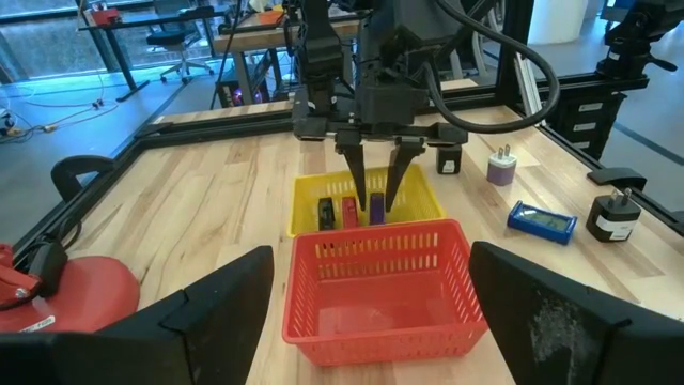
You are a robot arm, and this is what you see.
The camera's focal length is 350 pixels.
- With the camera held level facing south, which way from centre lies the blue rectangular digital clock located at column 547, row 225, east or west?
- west
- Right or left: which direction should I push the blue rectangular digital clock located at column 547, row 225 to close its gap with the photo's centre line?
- left
